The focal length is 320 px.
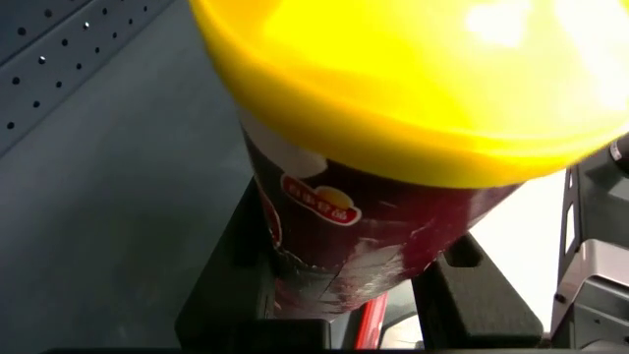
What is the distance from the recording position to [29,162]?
0.249 metres

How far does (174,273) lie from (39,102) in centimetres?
18.5

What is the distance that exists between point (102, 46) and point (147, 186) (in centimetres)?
16.0

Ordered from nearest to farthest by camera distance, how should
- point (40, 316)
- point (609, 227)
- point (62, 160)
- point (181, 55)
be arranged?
point (40, 316)
point (62, 160)
point (181, 55)
point (609, 227)

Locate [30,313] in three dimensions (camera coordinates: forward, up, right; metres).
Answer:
(0.200, -0.082, -0.176)

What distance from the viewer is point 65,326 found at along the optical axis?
19.8 centimetres

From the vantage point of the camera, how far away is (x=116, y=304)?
0.207 m

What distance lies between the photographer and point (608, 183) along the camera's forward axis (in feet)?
1.422

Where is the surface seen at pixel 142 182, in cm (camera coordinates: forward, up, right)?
(25.2, 0.0, -13.4)

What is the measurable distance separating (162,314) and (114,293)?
0.035 meters

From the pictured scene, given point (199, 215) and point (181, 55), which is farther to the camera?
point (181, 55)

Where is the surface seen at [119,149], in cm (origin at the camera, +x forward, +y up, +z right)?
(26.4, 2.6, -16.0)

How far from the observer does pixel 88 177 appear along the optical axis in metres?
0.248

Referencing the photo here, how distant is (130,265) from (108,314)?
31 mm

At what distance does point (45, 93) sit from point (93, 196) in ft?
0.336

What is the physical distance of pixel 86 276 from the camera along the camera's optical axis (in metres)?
0.214

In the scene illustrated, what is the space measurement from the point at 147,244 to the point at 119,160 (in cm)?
7.9

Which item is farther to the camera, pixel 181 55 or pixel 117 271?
pixel 181 55

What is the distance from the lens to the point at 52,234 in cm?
22.5

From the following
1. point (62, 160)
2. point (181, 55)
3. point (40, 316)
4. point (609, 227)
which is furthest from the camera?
point (609, 227)

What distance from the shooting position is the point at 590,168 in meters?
0.447

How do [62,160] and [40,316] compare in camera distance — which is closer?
[40,316]

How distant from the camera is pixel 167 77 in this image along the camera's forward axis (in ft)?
1.016
